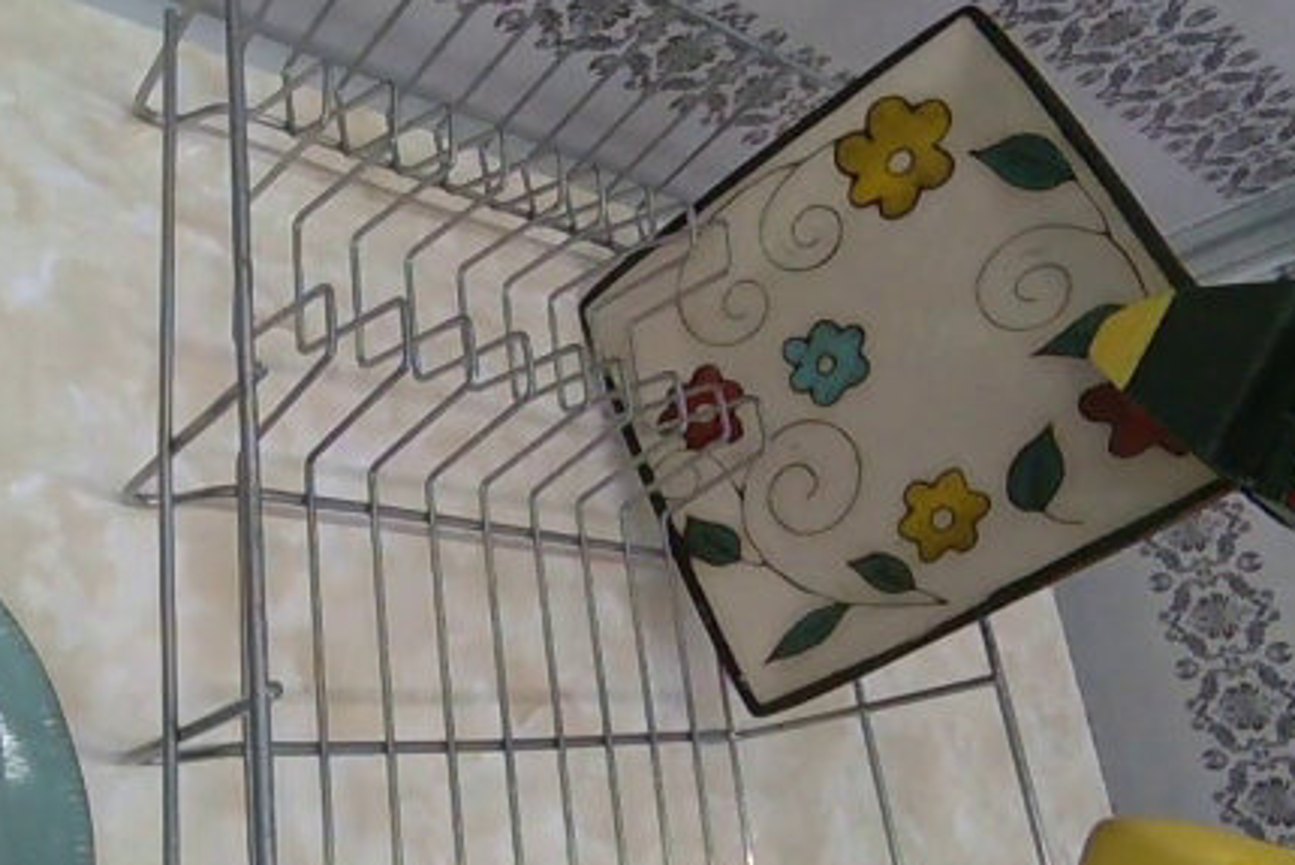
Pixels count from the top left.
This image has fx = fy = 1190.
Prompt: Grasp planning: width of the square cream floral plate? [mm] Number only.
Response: 215

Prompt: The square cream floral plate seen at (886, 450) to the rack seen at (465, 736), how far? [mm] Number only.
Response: 194

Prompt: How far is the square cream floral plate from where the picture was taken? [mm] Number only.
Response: 456

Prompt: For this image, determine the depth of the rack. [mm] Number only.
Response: 436

